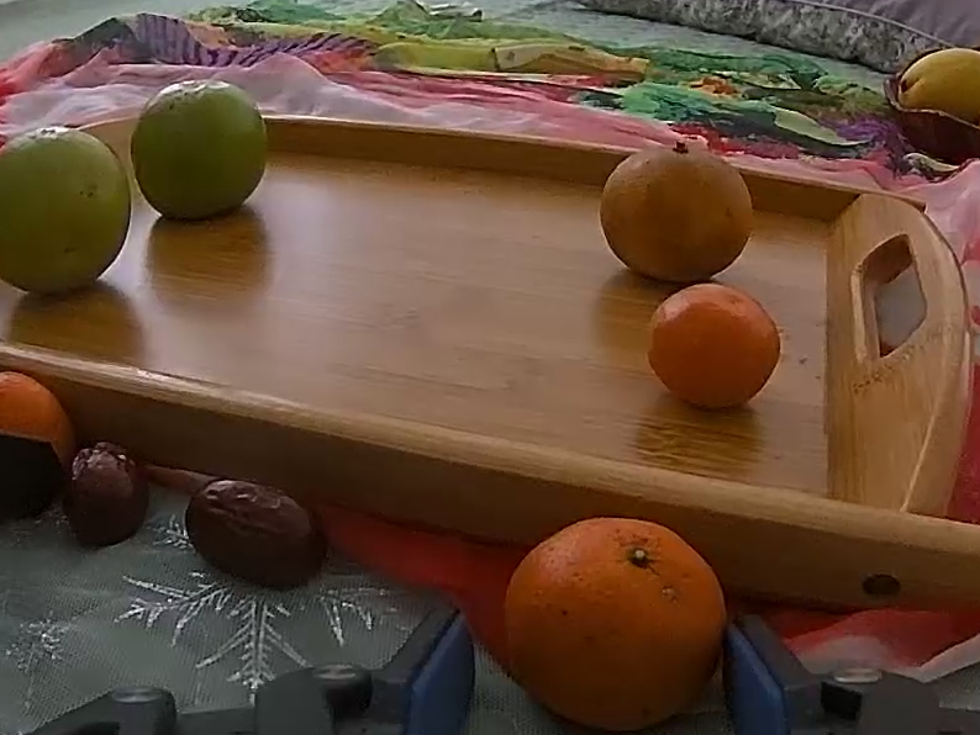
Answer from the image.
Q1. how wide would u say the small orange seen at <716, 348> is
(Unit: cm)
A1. 3.4 centimetres

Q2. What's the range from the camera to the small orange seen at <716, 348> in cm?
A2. 23.3 centimetres

